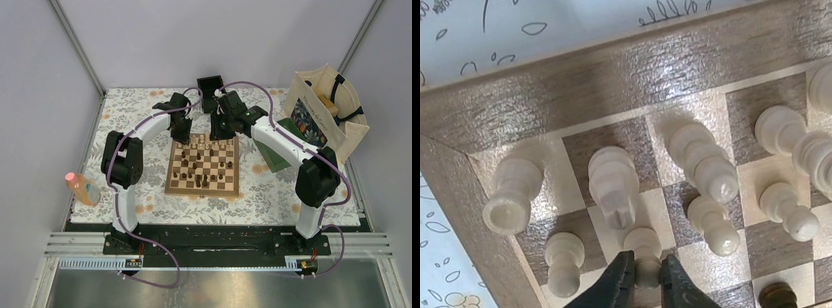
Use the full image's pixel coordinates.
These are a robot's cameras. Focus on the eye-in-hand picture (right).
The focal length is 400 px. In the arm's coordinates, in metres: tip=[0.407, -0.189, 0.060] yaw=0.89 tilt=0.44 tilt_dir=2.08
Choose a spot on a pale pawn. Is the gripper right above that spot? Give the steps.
Pale pawn: pixel (645, 244)
Spot straight below the gripper: (643, 250)
Error right in the image ≈ 0.002 m
Error up in the image ≈ -0.001 m
Image right, in the arm's axes = (cos(yaw), sin(yaw)) = (cos(0.89), sin(0.89)) = (0.629, 0.777)
Image up, in the arm's axes = (-sin(yaw), cos(yaw)) = (-0.777, 0.629)
Move = error right × image right + error up × image up = 0.002 × (0.629, 0.777) + (-0.001) × (-0.777, 0.629) = (0.002, 0.001) m
Goal = tip + move = (0.407, -0.189) + (0.002, 0.001) = (0.409, -0.188) m
Length of the move = √(0.002² + 0.001²) = 0.002 m
Lined up (within 0.02 m)? 0.002 < 0.02, so yes
